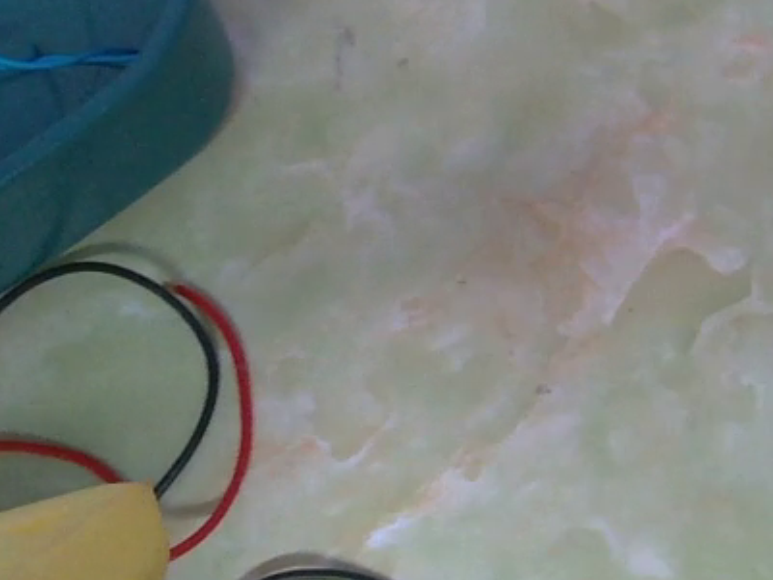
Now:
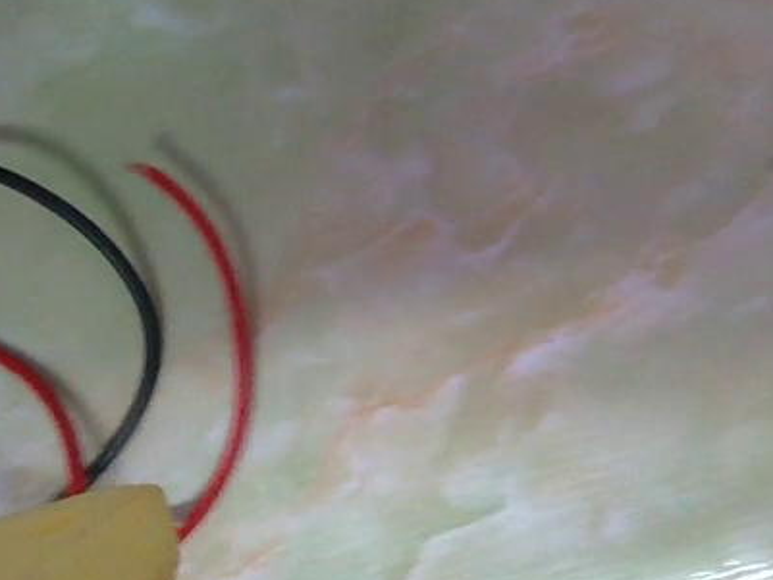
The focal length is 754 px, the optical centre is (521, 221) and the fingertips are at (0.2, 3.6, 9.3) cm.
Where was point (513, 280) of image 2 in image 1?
[369, 479]
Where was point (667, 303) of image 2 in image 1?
[473, 490]
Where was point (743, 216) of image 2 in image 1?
[520, 427]
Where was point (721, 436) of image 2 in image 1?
out of view
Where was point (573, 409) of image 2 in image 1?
[410, 571]
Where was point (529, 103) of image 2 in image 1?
[379, 357]
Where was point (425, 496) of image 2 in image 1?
out of view
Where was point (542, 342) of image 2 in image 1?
[389, 523]
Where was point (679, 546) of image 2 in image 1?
out of view
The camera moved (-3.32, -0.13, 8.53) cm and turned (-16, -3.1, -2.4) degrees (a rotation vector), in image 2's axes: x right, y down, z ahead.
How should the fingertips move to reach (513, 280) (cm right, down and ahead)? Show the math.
Match in image 1: (369, 479)
Lens distortion: small
With the camera's turn undone = (369, 479) rotated by (16, 3.1, 2.4) degrees = (412, 253)
Disparity in x = 412 − 513 = -101 px
Pixels from centre = 412 − 521 = -109 px
Depth = (focal length × move right − pixels from centre × move ahead) ÷ disparity = (754 × (-3.32) − (-109) × 8.53) ÷ (-101) = (-2503.28 − (-929.77)) ÷ (-101) = -1573.51 ÷ (-101) = 15.6 cm
Right of the camera = (x − centre x) × depth ÷ focal length = (513 − 521) × 15.6 ÷ 754 = -0.2 cm
Down from the camera = (y − centre y) × depth ÷ focal length = (280 − 221) × 15.6 ÷ 754 = 1.2 cm
Offset = (right, down, depth) − fingertips = (-0.2, 1.2, 15.6) − (0.2, 3.6, 9.3) = (-0.4, -2.4, 6.3) cm
Is that point where the fingertips would close? no
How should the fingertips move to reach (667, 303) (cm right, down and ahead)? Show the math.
Match in image 1: (473, 490)
Lens distortion: small
With the camera's turn undone = (473, 490) rotated by (16, 3.1, 2.4) degrees = (509, 267)
Disparity in x = 509 − 667 = -158 px
Pixels from centre = 509 − 521 = -12 px
Depth = (focal length × move right − pixels from centre × move ahead) ÷ disparity = (754 × (-3.32) − (-12) × 8.53) ÷ (-158) = (-2503.28 − (-102.36)) ÷ (-158) = -2400.92 ÷ (-158) = 15.2 cm
Right of the camera = (x − centre x) × depth ÷ focal length = (667 − 521) × 15.2 ÷ 754 = 2.9 cm
Down from the camera = (y − centre y) × depth ÷ focal length = (303 − 221) × 15.2 ÷ 754 = 1.7 cm
Offset = (right, down, depth) − fingertips = (2.9, 1.7, 15.2) − (0.2, 3.6, 9.3) = (2.7, -1.9, 5.9) cm
Is that point where the fingertips would close? no
